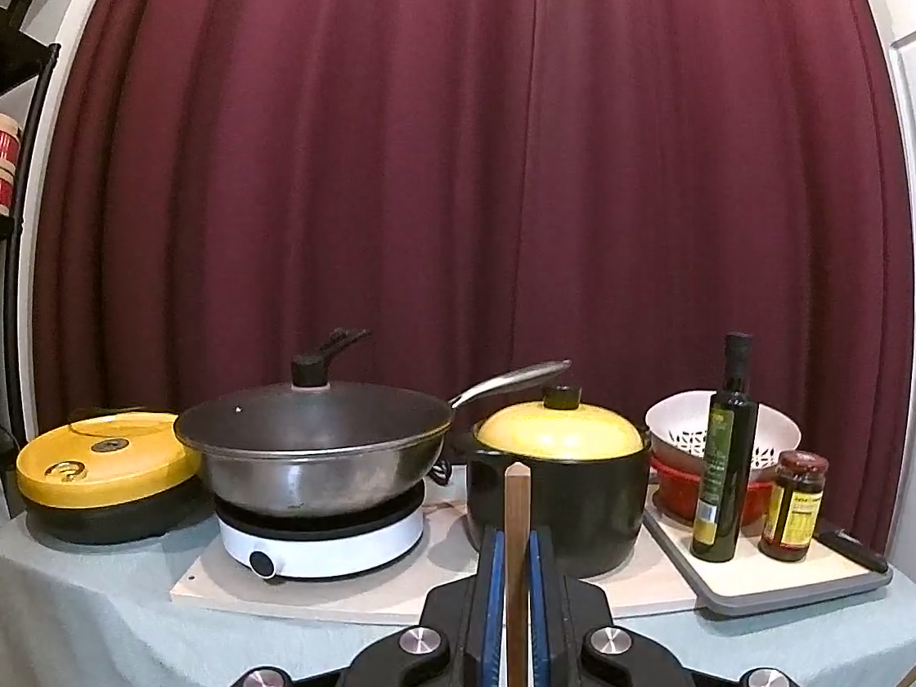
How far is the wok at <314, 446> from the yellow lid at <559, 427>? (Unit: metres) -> 0.254 m.
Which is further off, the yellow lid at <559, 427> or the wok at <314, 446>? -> The yellow lid.
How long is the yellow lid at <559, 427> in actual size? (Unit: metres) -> 0.169 m.
